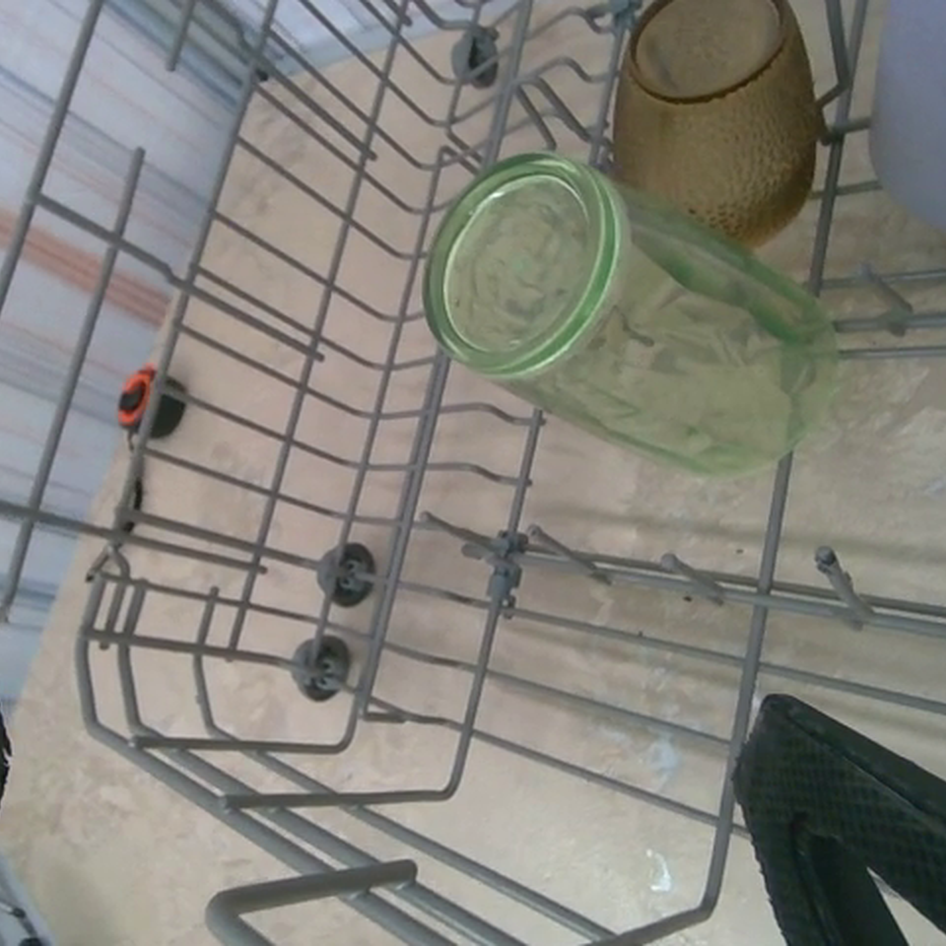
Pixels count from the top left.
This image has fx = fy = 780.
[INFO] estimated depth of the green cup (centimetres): 19.6
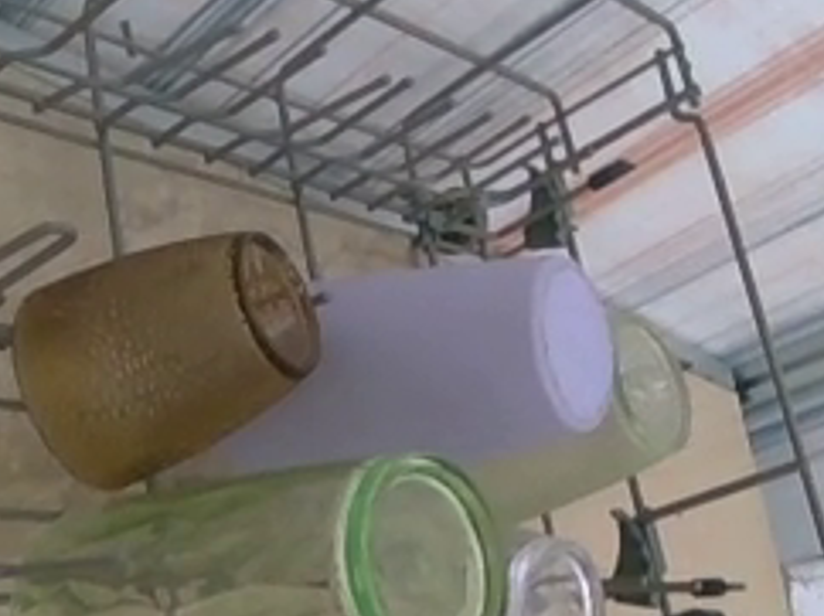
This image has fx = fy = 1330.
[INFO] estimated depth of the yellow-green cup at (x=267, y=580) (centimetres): 34.5
